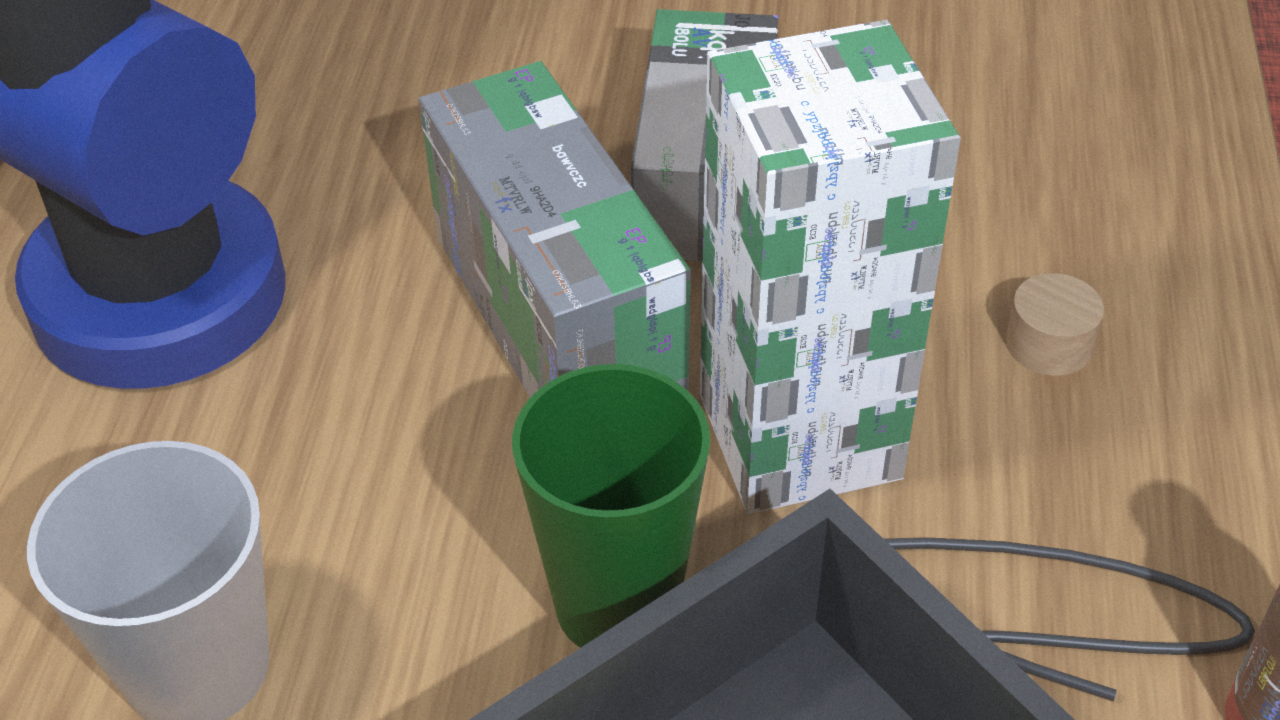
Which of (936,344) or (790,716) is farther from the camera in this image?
(936,344)

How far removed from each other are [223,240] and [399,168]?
12.3 centimetres

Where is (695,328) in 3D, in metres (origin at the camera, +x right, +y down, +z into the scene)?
(0.027, -0.015, 0.826)

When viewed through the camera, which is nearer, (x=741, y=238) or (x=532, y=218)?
(x=741, y=238)

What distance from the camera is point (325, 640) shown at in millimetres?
708

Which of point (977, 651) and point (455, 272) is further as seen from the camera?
point (455, 272)

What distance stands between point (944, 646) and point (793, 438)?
0.126 meters

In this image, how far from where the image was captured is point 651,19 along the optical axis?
0.996 meters

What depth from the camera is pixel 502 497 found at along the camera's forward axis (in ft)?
2.485

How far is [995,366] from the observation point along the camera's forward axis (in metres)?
0.807

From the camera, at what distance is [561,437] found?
2.205ft

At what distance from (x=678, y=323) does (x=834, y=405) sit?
82mm

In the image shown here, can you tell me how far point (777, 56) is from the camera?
0.645m

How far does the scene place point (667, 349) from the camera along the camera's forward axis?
0.752 m

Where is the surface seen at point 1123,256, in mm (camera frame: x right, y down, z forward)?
(246, -53, 857)

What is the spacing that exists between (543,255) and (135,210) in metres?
0.177

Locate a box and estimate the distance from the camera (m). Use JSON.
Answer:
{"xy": [551, 232], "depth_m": 0.737}

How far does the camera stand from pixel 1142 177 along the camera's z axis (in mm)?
897
